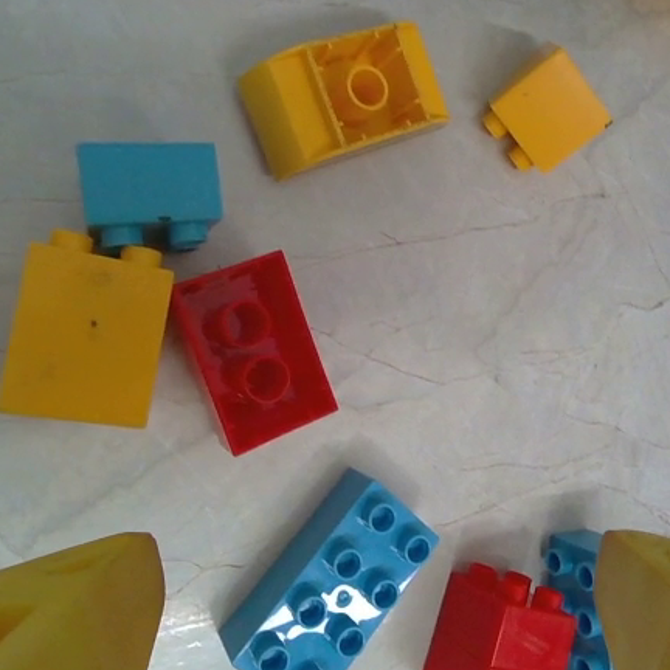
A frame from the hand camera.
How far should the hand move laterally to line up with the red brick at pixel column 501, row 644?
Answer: Right 39 mm
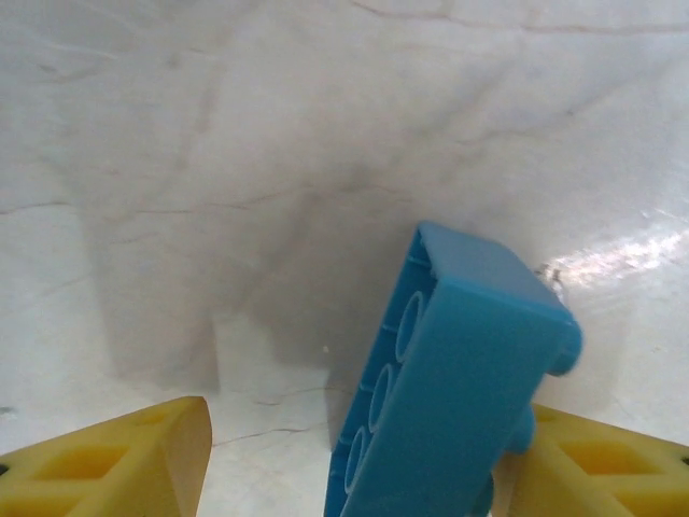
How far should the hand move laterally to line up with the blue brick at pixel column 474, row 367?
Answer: Right 18 mm
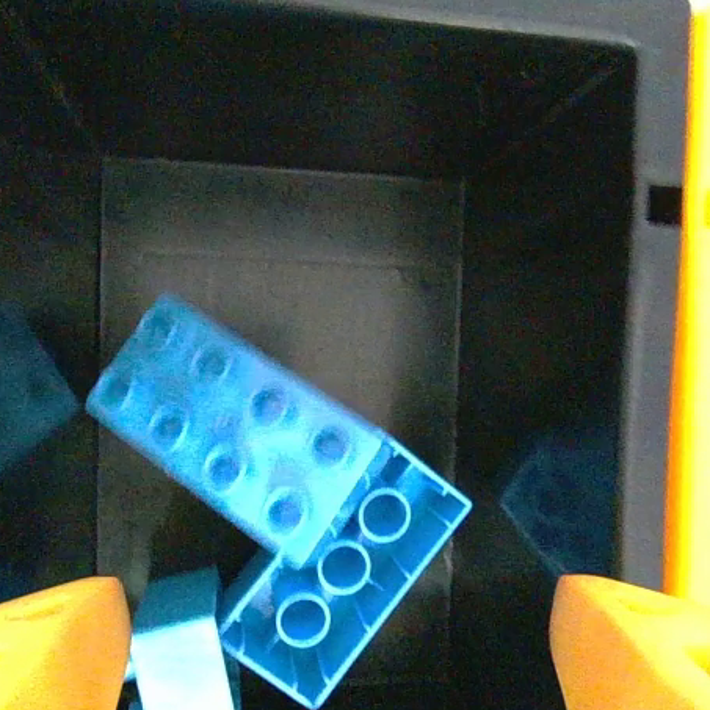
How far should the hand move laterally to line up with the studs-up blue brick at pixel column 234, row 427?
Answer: Left 22 mm
